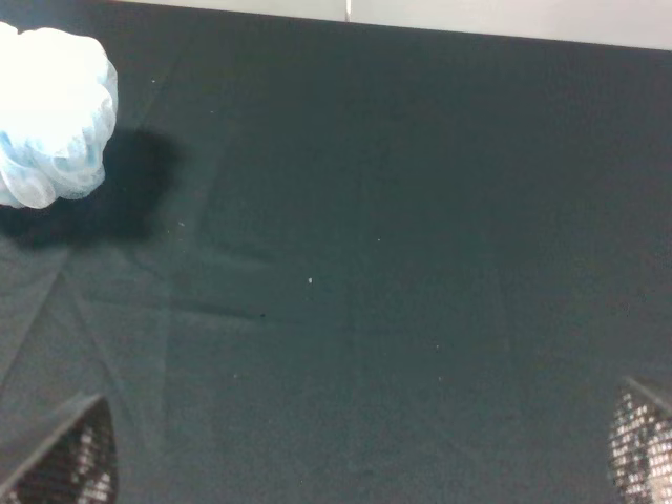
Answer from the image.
Determine the distance from point (233, 481) to point (244, 166).
Options: 17.1cm | 11.5cm | 25.4cm
25.4cm
I wonder if point (582, 125) is further away from the camera than point (442, 432).
Options: No | Yes
Yes
Which one is more in the foreground, point (244, 166) or point (233, 481)?
Options: point (244, 166) | point (233, 481)
point (233, 481)
Checking: how far is point (233, 82) from my camera right now?
Options: 58.5cm | 110.5cm
58.5cm
Tell me how far into the scene point (501, 21) sits, measured from the camera.
Options: 114.7cm | 34.8cm | 63.2cm
63.2cm
what's the real distance point (582, 125) to point (442, 432)
Options: 4.7cm | 8.8cm | 16.7cm | 31.7cm
31.7cm
how far away is point (445, 431) from the camera in this shot
Options: 37.5cm | 78.9cm | 17.8cm
37.5cm
